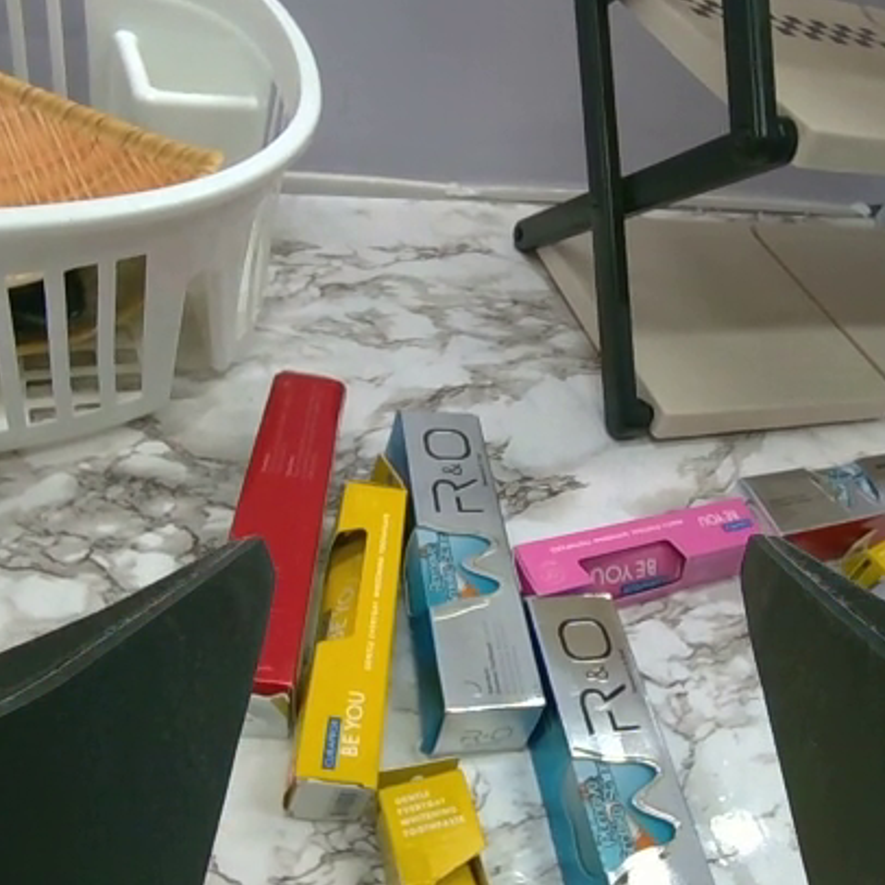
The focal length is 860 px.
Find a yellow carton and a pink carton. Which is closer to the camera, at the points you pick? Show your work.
Yellow carton: pixel (345, 674), depth ~ 36.9 cm
Pink carton: pixel (635, 561), depth ~ 47.4 cm
Depths: 36.9 < 47.4
Closer to the camera: yellow carton
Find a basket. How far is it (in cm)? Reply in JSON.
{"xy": [25, 314], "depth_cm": 40.1}
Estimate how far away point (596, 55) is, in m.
0.573
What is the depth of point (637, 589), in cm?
48.1
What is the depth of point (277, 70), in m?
0.522
